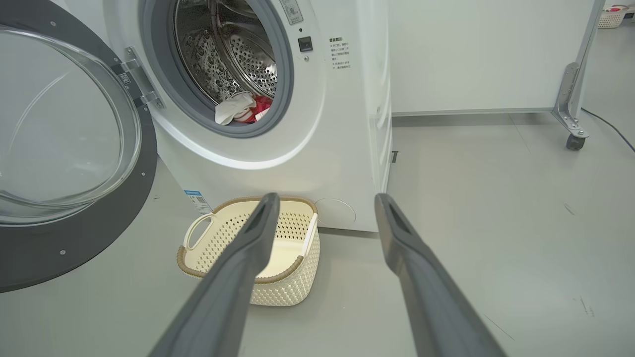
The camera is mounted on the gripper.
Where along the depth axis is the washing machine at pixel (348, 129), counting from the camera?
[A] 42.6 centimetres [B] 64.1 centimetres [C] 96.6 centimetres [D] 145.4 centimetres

A

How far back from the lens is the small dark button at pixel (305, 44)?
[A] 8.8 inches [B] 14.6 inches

B

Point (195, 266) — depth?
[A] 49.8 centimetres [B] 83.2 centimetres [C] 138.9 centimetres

A

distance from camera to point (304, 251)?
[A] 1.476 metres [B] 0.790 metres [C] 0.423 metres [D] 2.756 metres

C

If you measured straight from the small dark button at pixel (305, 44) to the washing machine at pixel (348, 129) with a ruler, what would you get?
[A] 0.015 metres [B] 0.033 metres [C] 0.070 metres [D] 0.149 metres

D

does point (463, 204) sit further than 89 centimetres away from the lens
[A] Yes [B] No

B

